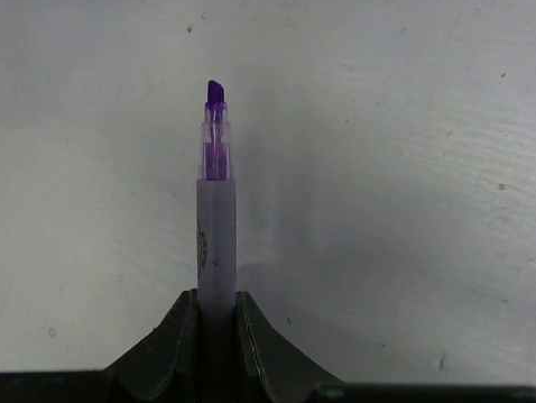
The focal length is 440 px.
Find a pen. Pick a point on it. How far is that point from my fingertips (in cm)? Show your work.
Where the fingertips would meet: pixel (216, 288), depth ≈ 14.9 cm
Pen: pixel (215, 183), depth ≈ 12.0 cm
Ahead = object depth - fingertip depth = 12.0 - 14.9 = -2.9 cm
Right of the fingertips ≈ 0.0 cm
Down from the fingertips ≈ -3.2 cm
Distance = sqrt(ahead^2 + right^2 + down^2) = sqrt((-2.9)^2 + 0.0^2 + (-3.2)^2) = 4.3 cm
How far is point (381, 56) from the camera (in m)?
0.139
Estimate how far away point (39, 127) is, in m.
0.197
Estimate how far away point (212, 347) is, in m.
0.126
